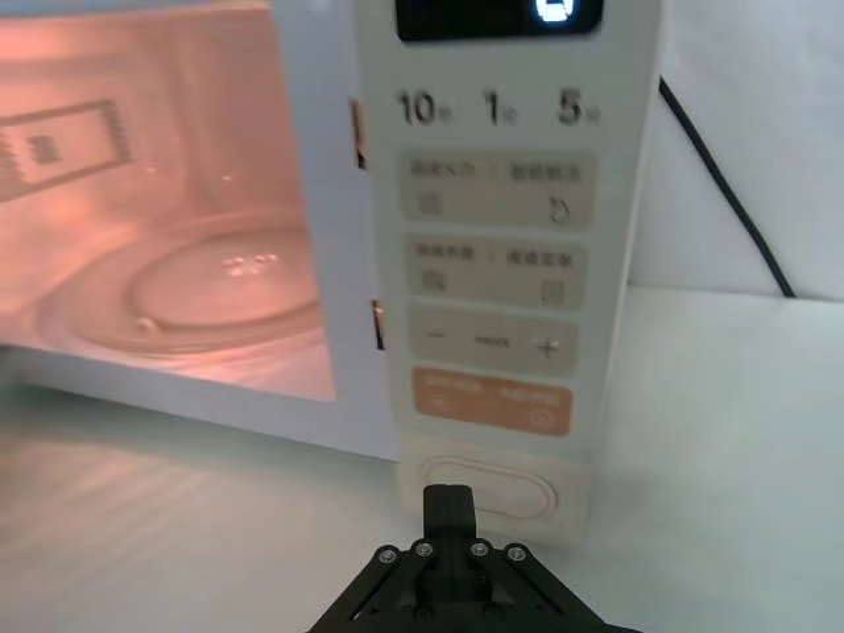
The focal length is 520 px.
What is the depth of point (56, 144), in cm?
40.6
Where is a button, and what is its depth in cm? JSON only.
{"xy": [491, 488], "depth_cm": 21.4}
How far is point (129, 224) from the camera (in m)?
0.46
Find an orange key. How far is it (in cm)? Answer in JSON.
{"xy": [493, 401], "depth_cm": 19.1}
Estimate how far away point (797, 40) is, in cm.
33.8
